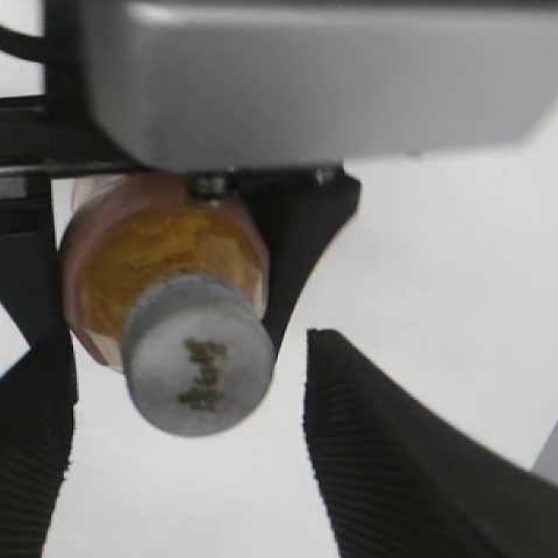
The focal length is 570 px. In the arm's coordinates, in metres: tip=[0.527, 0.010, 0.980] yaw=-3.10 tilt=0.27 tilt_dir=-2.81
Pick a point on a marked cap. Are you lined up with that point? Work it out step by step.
Marked cap: pixel (198, 369)
Spot straight below the gripper: (194, 377)
Gap right in the picture: about -0.002 m
Gap up in the picture: about 0.006 m
Picture right, in the arm's axes = (cos(yaw), sin(yaw)) = (cos(-3.10), sin(-3.10)) = (-0.999, -0.042)
Picture up, in the arm's axes = (-sin(yaw), cos(yaw)) = (0.042, -0.999)
Move = gap right * picture right + gap up * picture up = -0.002 * (-0.999, -0.042) + 0.006 * (0.042, -0.999) = (0.002, -0.006) m
Goal = tip + move = (0.527, 0.010) + (0.002, -0.006) = (0.529, 0.004) m
Distance to move = sqrt(0.002^2 + (-0.006)^2) = 0.006 m
Lined up (within 0.02 m)? 0.006 < 0.02, so yes
